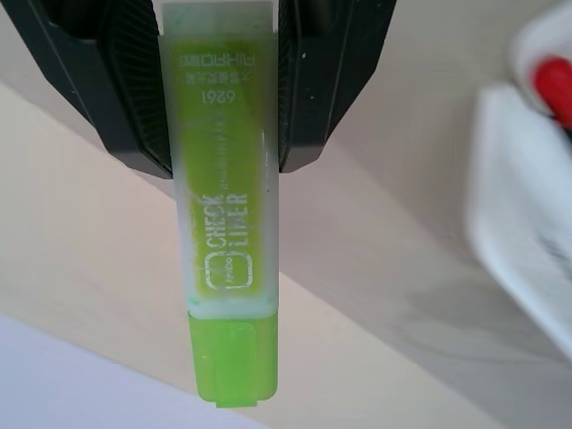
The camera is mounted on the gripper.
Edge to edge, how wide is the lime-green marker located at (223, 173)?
I'd say 2.2 centimeters.

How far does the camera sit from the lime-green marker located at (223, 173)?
Somewhere near 8.6 centimeters.

